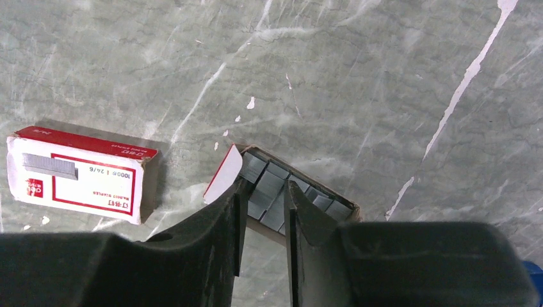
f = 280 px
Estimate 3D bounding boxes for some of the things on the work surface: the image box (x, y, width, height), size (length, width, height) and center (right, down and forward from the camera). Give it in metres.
1. red and white box: [7, 126, 151, 98], [0.070, 0.039, 0.018], [-0.098, 0.011, 0.150] m

